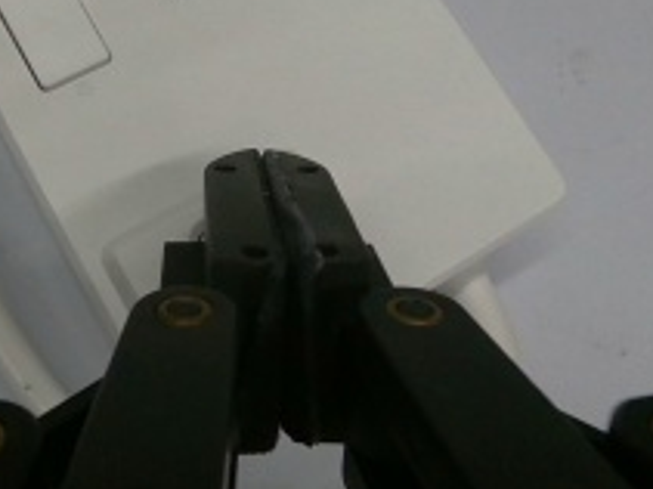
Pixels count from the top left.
What's the distance to the surface at [125, 242] from the camera position, in m?
Answer: Around 0.106 meters.
Could you work out the distance between the surface at [391, 230] and the surface at [125, 242], in m?
Answer: Around 0.046 meters.
Compared with the round white plug at pixel [137, 242], is the surface at [626, 273] closer to the camera? (Y/N)
Answer: N.
